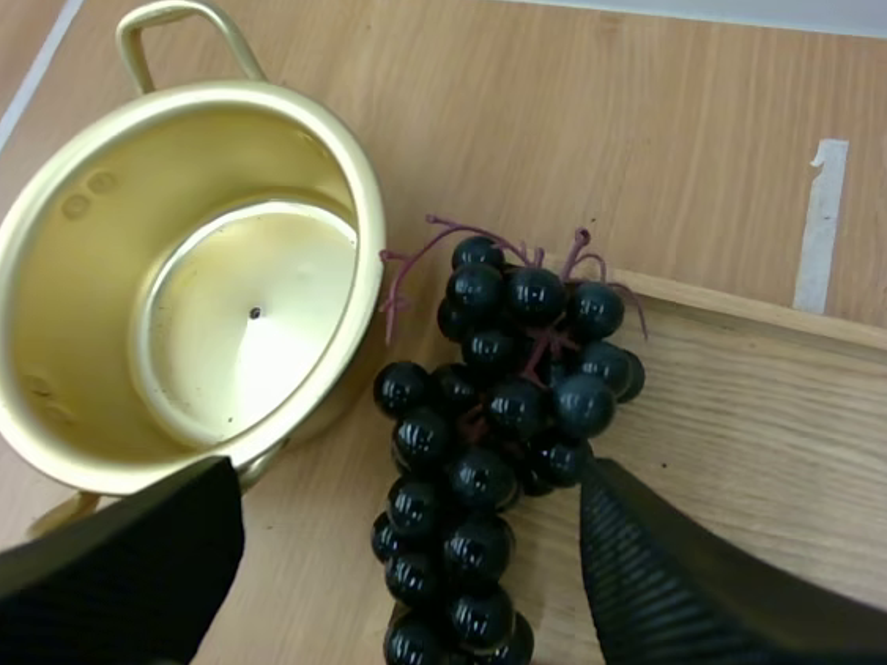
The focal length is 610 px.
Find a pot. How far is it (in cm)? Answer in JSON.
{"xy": [178, 292], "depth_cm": 30.0}
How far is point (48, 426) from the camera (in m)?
0.22
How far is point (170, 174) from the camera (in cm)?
27.7
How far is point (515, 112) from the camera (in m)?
0.30
